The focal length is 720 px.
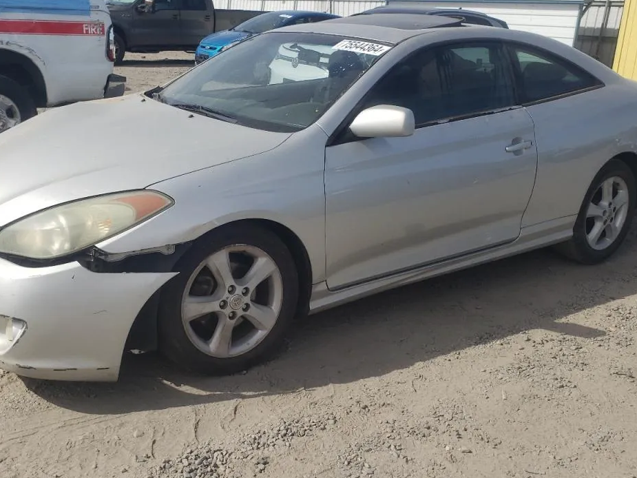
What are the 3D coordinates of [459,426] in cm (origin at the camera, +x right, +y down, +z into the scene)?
(57, 76, 298)

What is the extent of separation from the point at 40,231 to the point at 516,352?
2318 mm

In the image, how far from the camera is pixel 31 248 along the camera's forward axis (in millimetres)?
2713

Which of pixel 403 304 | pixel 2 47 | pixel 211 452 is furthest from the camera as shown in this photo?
pixel 2 47

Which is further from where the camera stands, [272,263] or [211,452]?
[272,263]

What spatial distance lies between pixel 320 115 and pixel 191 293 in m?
1.07

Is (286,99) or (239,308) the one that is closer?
(239,308)

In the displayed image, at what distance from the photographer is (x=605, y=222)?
15.9 ft

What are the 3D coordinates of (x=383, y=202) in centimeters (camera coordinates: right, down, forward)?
(31, -17, 349)

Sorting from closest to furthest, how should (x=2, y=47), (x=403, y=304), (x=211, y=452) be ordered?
(x=211, y=452)
(x=403, y=304)
(x=2, y=47)

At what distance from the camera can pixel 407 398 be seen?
3.15 meters

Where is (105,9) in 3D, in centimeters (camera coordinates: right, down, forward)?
(-217, -234, 722)

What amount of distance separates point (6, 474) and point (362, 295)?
1.79m

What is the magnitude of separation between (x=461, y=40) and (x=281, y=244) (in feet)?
5.69

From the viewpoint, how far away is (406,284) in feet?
12.8

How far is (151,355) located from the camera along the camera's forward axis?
3336 millimetres

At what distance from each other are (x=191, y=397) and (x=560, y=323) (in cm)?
210

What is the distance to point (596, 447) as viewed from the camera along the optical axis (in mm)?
2901

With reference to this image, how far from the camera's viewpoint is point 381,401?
3112mm

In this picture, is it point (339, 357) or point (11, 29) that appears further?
point (11, 29)

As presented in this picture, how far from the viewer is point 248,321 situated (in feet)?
10.7

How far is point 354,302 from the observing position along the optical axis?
4043 millimetres

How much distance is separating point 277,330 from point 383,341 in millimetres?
639
